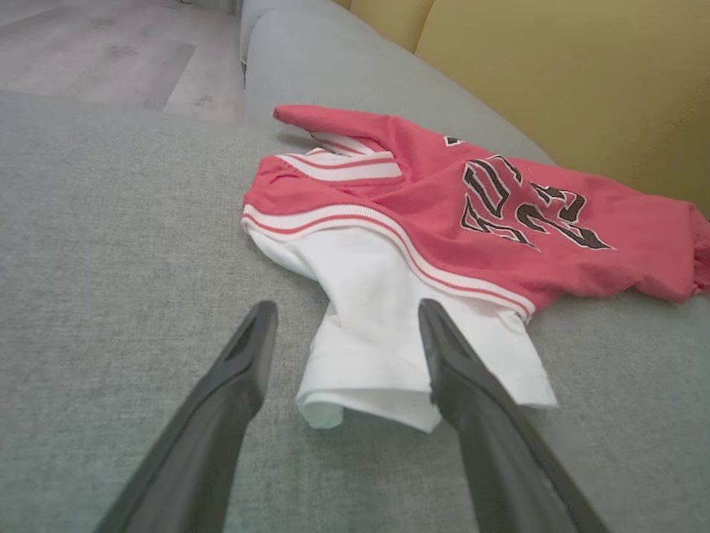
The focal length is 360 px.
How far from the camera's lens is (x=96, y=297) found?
0.418 ft

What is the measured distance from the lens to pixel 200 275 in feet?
0.491

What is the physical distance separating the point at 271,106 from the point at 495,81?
70.3 centimetres

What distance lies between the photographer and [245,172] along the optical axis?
0.761 feet

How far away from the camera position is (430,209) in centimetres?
22.2

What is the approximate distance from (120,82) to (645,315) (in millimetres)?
1591

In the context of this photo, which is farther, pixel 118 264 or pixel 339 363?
pixel 118 264

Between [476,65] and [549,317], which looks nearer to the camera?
[549,317]

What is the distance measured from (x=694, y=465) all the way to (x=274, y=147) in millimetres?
311

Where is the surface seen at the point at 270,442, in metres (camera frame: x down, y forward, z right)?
(0.055, 0.109, -0.026)

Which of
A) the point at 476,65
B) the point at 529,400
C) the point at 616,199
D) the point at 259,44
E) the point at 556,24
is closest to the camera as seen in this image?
the point at 529,400

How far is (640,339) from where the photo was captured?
0.690 ft

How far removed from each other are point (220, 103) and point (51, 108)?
4.165ft

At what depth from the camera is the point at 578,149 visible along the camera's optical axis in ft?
2.380

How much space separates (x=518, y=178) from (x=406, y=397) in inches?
8.78

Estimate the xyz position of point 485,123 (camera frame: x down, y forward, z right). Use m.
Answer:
(-0.261, 0.679, 0.239)

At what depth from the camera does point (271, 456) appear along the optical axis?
0.349ft

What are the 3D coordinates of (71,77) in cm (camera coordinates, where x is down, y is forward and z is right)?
(-63.5, 117.3, -94.9)

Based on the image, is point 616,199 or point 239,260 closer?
point 239,260

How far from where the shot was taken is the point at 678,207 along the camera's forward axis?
31.8 centimetres

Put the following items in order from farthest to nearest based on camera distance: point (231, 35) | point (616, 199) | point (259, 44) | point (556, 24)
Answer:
point (231, 35)
point (259, 44)
point (556, 24)
point (616, 199)

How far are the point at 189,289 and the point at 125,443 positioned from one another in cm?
6.1

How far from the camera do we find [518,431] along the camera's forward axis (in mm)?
63
